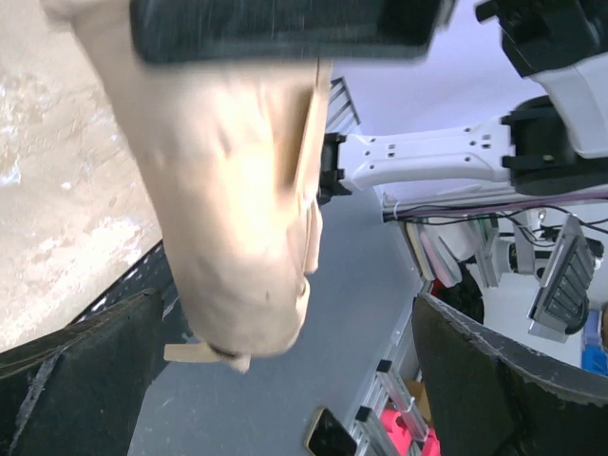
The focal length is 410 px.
Query: If I drew a straight line from pixel x=346, y=85 to pixel x=172, y=192, how long would it be, in centimeters? Number only.
Result: 76.4
Query: Measure how far pixel x=36, y=94 and pixel x=483, y=252 are from each other. Report lengths in centimeters. Number only.
Result: 123.3
Query: Which is farther out, pixel x=486, y=396 or pixel x=172, y=192?
Result: pixel x=172, y=192
Query: Which is the far one, pixel x=508, y=172 or pixel x=483, y=252?
Result: pixel x=483, y=252
Query: Compute the depth of pixel x=346, y=85 in camera coordinates. Report lengths in centimeters. Number only.
Result: 81.1
Query: how far away is pixel x=36, y=94 from the camera in this shot
Report lengths in centimeters. Number only.
Result: 39.5
